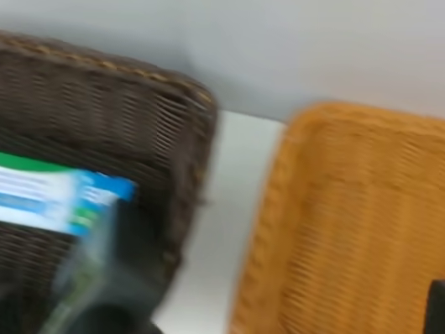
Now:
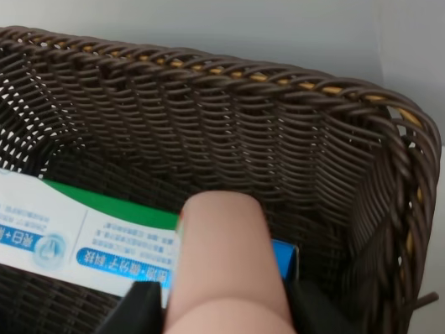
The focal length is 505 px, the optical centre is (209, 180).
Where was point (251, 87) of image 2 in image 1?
[101, 71]
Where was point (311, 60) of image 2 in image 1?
[143, 49]
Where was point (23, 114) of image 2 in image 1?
out of view
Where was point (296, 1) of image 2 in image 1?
[130, 9]
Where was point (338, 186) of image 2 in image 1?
[163, 142]
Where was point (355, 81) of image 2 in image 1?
[170, 71]
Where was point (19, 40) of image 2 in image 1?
out of view
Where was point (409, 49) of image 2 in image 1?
[206, 50]
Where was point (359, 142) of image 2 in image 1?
[176, 111]
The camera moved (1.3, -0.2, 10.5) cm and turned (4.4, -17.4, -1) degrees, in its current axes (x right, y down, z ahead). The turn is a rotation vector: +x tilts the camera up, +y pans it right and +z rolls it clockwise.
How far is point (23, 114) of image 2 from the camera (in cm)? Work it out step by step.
In image 1: out of view, so can't triangulate
Depth ~ 34.5 cm
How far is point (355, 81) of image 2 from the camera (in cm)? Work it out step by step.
In image 1: (170, 71)
Lens distortion: small
With the camera's turn undone = (170, 71) rotated by (-4.4, 17.4, 1) degrees = (327, 110)
Parallax in y = 110 - 81 = 29 px
Pixels from centre = 110 - 180 = -70 px
Depth = (focal length * move down - pixels from centre * move ahead) / parallax = (505 * (-0.2) - (-70) * 10.5) / 29 = (-101 - (-735)) / 29 = 634 / 29 = 21.9 cm
